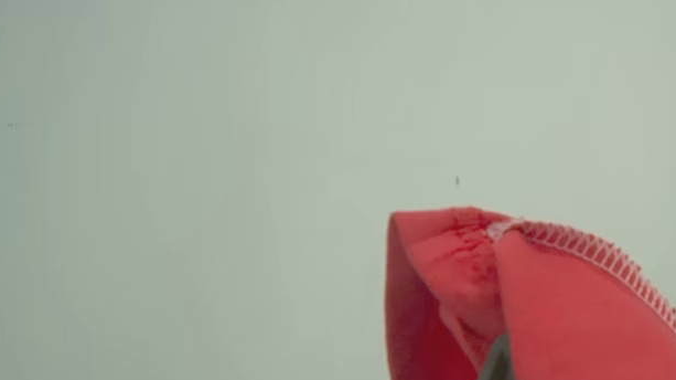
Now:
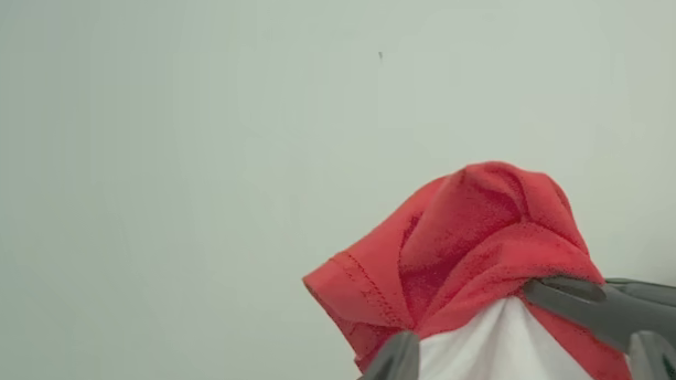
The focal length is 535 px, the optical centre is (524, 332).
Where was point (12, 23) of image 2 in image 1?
[140, 120]
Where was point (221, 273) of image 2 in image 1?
[284, 359]
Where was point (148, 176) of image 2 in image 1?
[234, 263]
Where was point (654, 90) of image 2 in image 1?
out of view
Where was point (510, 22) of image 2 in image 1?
[581, 150]
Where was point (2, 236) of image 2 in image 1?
[90, 307]
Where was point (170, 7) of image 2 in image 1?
[281, 118]
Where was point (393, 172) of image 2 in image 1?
hidden
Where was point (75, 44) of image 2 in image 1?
[192, 143]
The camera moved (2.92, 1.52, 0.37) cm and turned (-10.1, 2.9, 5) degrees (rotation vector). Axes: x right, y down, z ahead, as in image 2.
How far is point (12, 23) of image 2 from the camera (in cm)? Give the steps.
Match in image 1: (140, 120)
Lens distortion: too large to triangulate
Depth by eye ≈ 36.5 cm
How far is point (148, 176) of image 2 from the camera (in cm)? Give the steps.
Match in image 1: (234, 263)
Lens distortion: too large to triangulate
Depth by eye ≈ 45.9 cm
